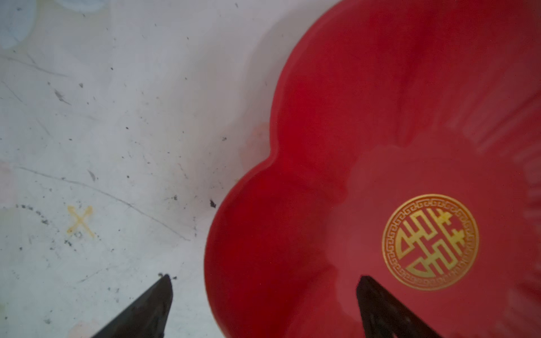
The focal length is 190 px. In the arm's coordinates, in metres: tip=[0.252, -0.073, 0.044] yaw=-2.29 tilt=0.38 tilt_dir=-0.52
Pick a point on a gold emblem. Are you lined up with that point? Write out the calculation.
Gold emblem: at (430, 242)
Spot straight below the gripper: (267, 252)
Gap right in the image ≈ 0.107 m
Gap up in the image ≈ 0.009 m
Image right, in the arm's axes = (cos(yaw), sin(yaw)) = (cos(-2.29), sin(-2.29)) = (-0.659, -0.752)
Image up, in the arm's axes = (-sin(yaw), cos(yaw)) = (0.752, -0.659)
Move = gap right · image right + gap up · image up = 0.107 · (-0.659, -0.752) + 0.009 · (0.752, -0.659) = (-0.064, -0.086) m
Target = tip + move = (0.252, -0.073) + (-0.064, -0.086) = (0.188, -0.159) m
Distance to move = √((-0.064)² + (-0.086)²) = 0.107 m
Lined up (within 0.02 m)? 0.107 ≥ 0.02, so no
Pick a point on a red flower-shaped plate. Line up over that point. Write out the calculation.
Red flower-shaped plate: at (365, 117)
Spot straight below the gripper: (267, 252)
Gap right in the image ≈ 0.059 m
Gap up in the image ≈ 0.082 m
Image right, in the arm's axes = (cos(yaw), sin(yaw)) = (cos(-2.29), sin(-2.29)) = (-0.659, -0.752)
Image up, in the arm's axes = (-sin(yaw), cos(yaw)) = (0.752, -0.659)
Move = gap right · image right + gap up · image up = 0.059 · (-0.659, -0.752) + 0.082 · (0.752, -0.659) = (0.023, -0.098) m
Target = tip + move = (0.252, -0.073) + (0.023, -0.098) = (0.275, -0.171) m
Distance to move = √(0.023² + (-0.098)²) = 0.101 m
Lined up already (within 0.02 m)? 0.101 ≥ 0.02, so no
